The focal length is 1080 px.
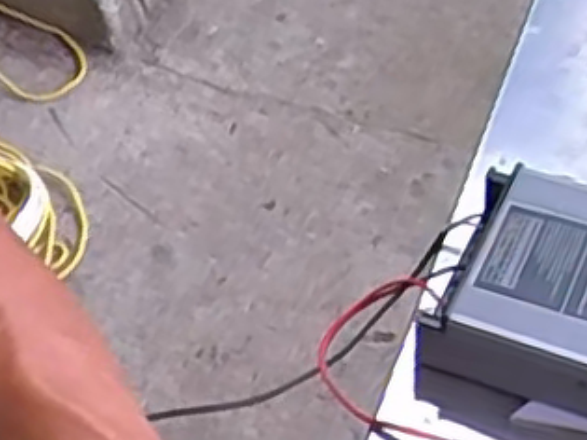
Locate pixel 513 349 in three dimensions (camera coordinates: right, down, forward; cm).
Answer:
(10.3, 6.1, 49.8)

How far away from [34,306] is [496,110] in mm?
418

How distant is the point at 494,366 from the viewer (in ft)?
1.678

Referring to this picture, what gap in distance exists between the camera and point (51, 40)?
1.815m

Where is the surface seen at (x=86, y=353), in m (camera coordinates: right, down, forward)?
(-0.059, 0.039, 0.313)

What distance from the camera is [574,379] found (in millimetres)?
493

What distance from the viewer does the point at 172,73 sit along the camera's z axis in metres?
1.788

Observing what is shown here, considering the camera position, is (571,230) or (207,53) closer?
(571,230)

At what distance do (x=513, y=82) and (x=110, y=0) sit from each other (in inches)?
46.15

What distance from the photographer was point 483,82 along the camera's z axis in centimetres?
176.1

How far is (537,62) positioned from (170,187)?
101.9 cm

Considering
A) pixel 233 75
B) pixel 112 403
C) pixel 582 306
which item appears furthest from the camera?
pixel 233 75

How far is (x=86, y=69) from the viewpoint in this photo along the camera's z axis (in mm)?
1804

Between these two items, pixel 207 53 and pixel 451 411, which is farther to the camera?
pixel 207 53

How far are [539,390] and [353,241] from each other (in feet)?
3.484

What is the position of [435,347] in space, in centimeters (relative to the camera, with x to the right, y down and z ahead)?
(6.9, 6.2, 51.8)

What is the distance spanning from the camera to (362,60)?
6.089 feet

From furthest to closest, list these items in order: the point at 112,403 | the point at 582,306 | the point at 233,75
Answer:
the point at 233,75
the point at 582,306
the point at 112,403

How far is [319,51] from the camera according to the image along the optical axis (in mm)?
1831

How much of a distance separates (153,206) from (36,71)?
1.242 ft

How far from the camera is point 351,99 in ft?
5.721

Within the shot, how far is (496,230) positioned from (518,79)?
0.555 ft

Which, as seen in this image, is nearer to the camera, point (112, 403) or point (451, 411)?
point (112, 403)
